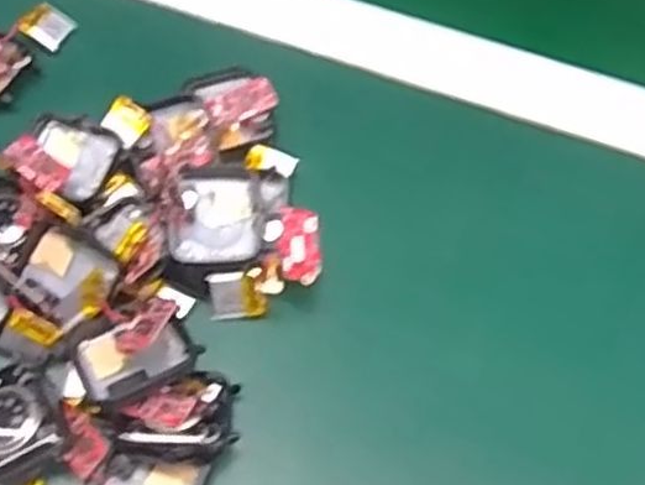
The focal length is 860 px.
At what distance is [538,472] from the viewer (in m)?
0.807

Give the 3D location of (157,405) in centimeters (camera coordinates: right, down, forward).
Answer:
(-6.1, 5.9, 31.4)

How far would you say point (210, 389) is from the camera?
319 millimetres

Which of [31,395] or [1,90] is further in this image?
[1,90]

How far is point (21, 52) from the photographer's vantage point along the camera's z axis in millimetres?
390

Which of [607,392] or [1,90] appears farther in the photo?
[607,392]

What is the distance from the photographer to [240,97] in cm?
38.4

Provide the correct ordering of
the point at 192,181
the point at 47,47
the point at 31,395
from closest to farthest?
the point at 31,395 → the point at 192,181 → the point at 47,47

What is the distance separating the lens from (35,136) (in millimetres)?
360

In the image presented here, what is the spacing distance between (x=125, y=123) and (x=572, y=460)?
1.932 ft

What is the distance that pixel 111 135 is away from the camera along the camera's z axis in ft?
1.187

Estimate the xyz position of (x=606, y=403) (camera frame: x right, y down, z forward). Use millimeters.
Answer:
(250, 142, 791)

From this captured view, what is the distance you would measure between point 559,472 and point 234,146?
1.798 feet

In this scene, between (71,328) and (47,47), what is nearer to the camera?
(71,328)

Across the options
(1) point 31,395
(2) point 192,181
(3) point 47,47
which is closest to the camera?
(1) point 31,395

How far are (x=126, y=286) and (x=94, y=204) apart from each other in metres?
0.044

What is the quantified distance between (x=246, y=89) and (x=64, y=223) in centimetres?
10.3

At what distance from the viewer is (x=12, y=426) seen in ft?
1.013

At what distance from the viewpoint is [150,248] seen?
1.127 ft

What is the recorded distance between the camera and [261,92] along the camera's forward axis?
1.269 ft

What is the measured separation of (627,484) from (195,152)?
0.577 m

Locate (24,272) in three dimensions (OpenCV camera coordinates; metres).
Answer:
(-0.120, 0.012, 0.339)

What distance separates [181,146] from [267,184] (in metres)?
0.045
